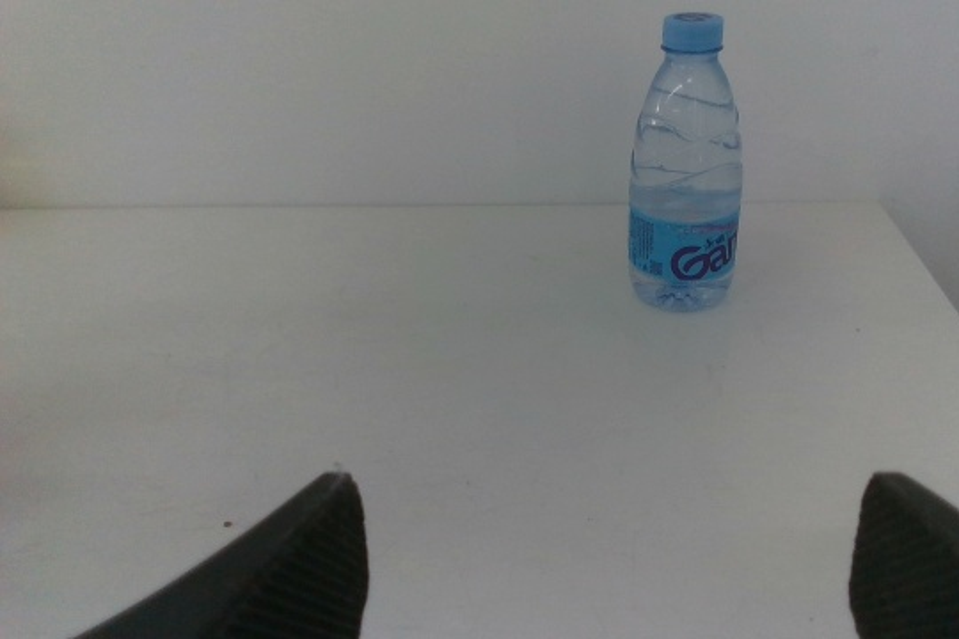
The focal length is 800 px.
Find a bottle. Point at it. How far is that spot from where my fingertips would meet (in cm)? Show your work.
Where the fingertips would meet: at (606, 540), depth ~ 11.9 cm
Bottle: at (684, 194), depth ~ 44.3 cm
Forward = object depth - fingertip depth = 44.3 - 11.9 = 32.4 cm
Right of the fingertips ~ 6.3 cm
Down from the fingertips ~ -10.3 cm
Straight-line distance = sqrt(forward**2 + right**2 + down**2) = sqrt(32.4**2 + 6.3**2 + (-10.3)**2) = 34.6 cm
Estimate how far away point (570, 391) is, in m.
0.418
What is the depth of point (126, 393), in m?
0.422
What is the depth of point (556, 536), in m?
0.330
